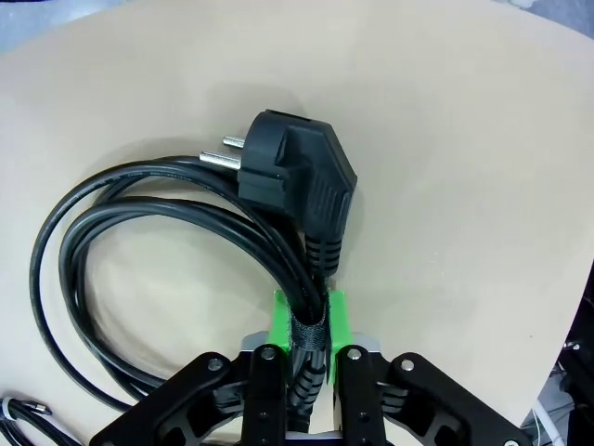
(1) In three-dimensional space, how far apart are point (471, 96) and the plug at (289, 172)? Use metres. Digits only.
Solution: 0.086
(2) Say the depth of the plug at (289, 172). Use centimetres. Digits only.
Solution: 11.3
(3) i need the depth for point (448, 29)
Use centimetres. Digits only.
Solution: 11.3
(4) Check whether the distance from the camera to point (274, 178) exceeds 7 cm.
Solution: yes
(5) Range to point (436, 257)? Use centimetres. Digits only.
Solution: 14.8
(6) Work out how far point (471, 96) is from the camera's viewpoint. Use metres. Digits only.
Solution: 0.123
